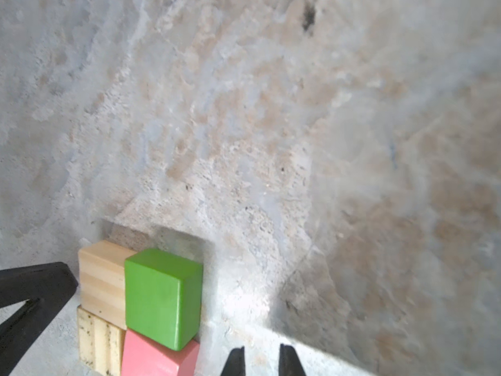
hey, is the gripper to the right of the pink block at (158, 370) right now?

Yep.

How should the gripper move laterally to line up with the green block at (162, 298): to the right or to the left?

Left.

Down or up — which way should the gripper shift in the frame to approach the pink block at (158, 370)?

Down.

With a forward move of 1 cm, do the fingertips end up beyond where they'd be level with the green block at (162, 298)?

Nope.

